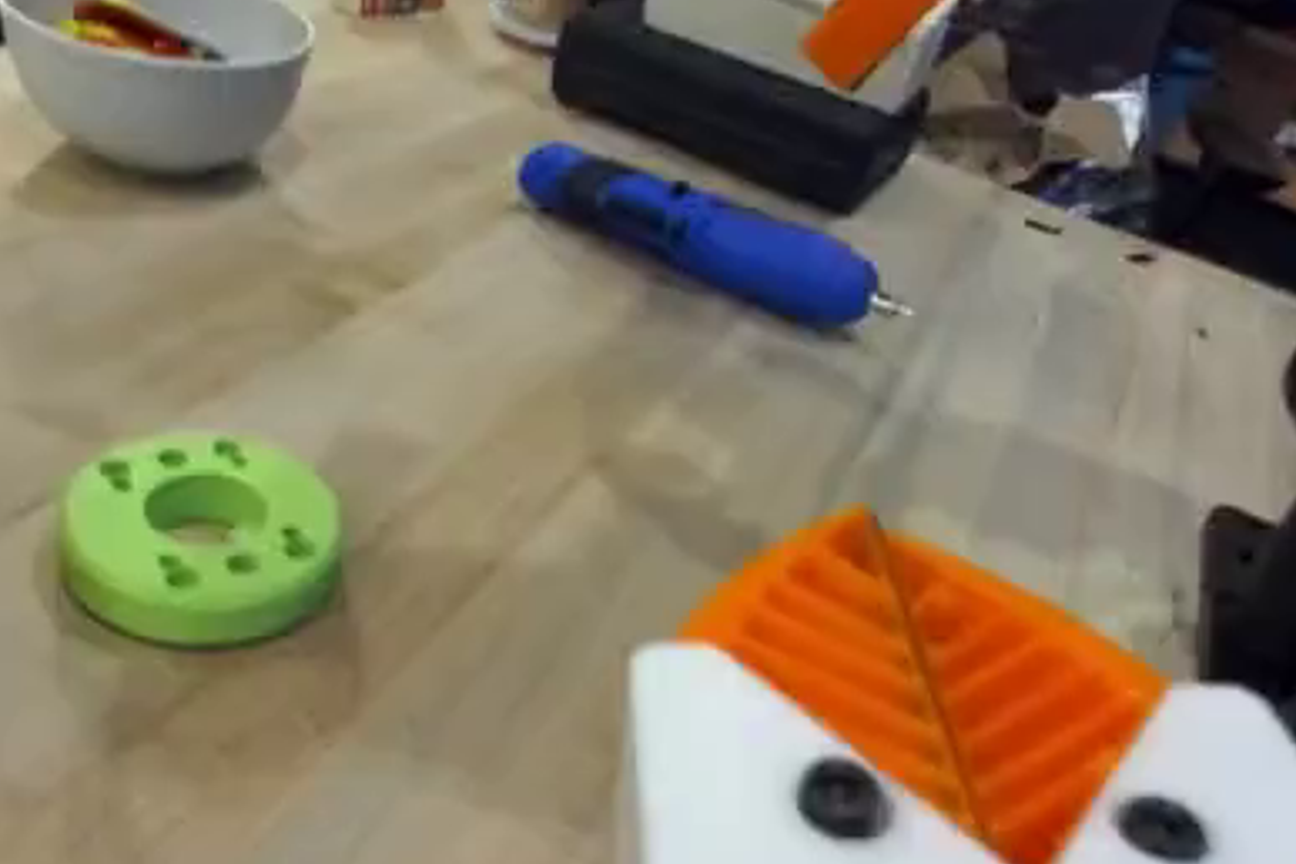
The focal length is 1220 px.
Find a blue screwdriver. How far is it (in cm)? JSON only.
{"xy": [758, 256], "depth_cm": 63.3}
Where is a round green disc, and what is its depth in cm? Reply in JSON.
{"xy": [199, 517], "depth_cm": 41.2}
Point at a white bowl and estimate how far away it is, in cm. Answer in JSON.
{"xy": [162, 115], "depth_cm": 57.1}
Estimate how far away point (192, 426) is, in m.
0.46
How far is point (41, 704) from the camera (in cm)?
34.2
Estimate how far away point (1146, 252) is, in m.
0.89
